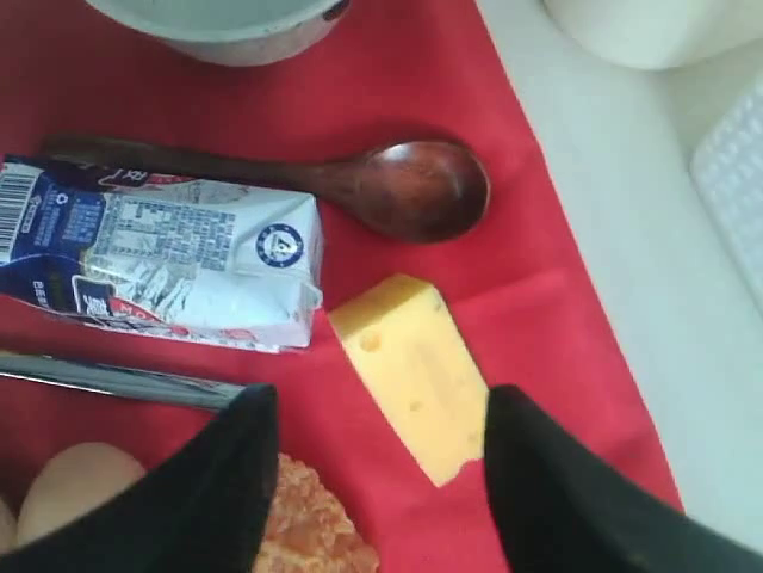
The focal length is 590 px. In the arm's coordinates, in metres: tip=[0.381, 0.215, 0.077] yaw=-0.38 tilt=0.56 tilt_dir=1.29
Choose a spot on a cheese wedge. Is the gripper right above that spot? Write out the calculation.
Cheese wedge: at (411, 370)
Where the gripper would land: (391, 412)
Error right in the image ≈ 0.007 m
Error up in the image ≈ 0.013 m
Image right, in the arm's axes = (cos(yaw), sin(yaw)) = (cos(-0.38), sin(-0.38)) = (0.929, -0.371)
Image up, in the arm's axes = (-sin(yaw), cos(yaw)) = (0.371, 0.929)
Move = error right · image right + error up · image up = 0.007 · (0.929, -0.371) + 0.013 · (0.371, 0.929) = (0.011, 0.009) m
New position = tip + move = (0.381, 0.215) + (0.011, 0.009) = (0.392, 0.224) m
Distance to move = √(0.011² + 0.009²) = 0.014 m
Lined up (within 0.02 m)? 0.014 < 0.02, so yes
